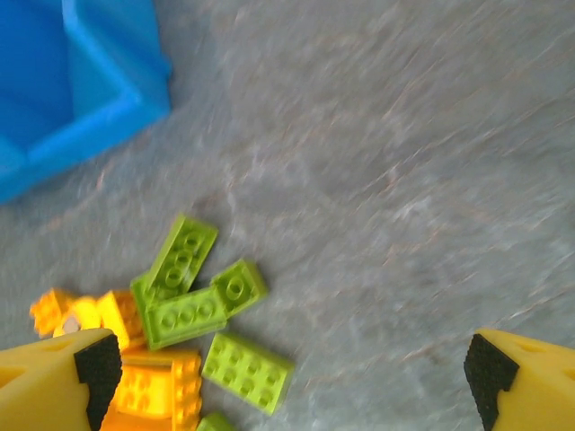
Estimate the camera's range to the lego bricks at 183,314.
a. 0.089 m b. 0.159 m c. 0.283 m d. 0.050 m

c

Calculate the distance from the lego bricks at 183,314 to the spot at 231,261.
a. 0.108 m b. 0.057 m c. 0.207 m

b

What is the distance between the spot at 118,364 and the spot at 542,327, measured point to point?
a. 0.125 m b. 0.233 m

b

